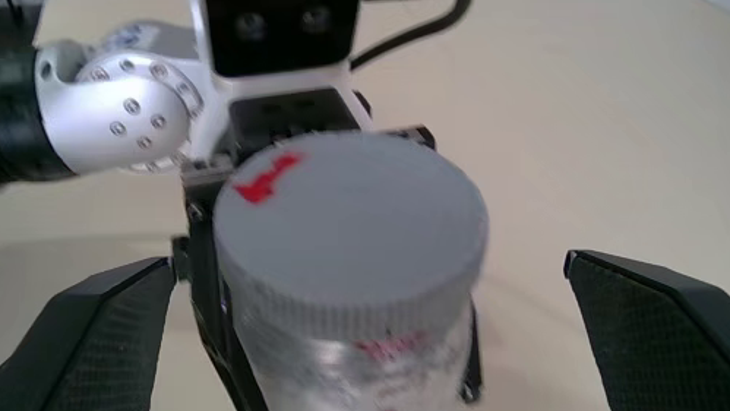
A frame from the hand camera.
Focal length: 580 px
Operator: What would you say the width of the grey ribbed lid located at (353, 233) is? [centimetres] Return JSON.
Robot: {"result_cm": 4.6}
